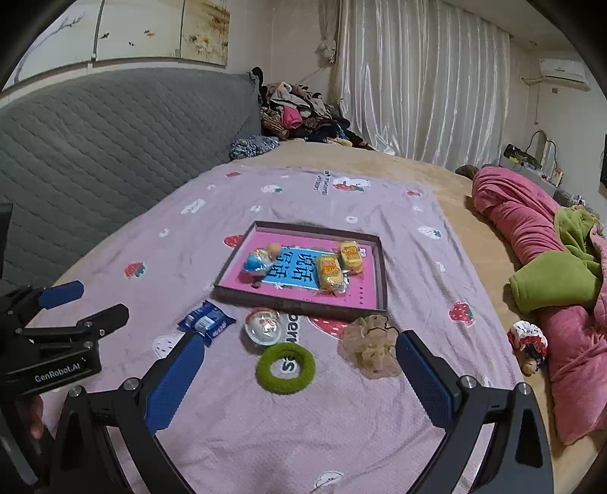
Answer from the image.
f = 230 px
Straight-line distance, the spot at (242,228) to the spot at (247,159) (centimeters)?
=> 80.4 cm
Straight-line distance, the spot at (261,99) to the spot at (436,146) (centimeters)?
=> 197.4 cm
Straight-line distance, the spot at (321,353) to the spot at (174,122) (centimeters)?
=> 105.2 cm
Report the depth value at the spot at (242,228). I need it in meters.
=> 0.579 m
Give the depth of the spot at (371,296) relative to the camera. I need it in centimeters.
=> 41.6 cm
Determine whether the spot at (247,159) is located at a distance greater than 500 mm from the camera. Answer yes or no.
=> yes
